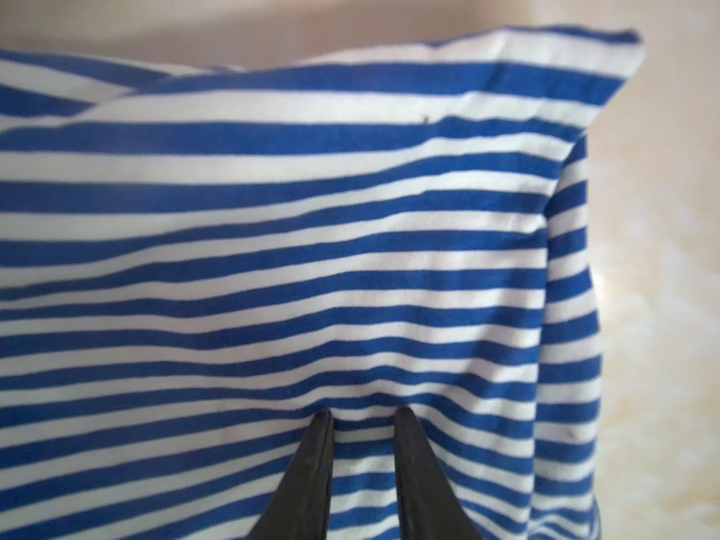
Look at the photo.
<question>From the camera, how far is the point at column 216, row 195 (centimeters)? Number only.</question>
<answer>6.5</answer>
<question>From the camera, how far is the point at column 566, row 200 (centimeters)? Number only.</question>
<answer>7.8</answer>
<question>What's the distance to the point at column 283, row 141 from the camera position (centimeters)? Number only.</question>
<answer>6.2</answer>
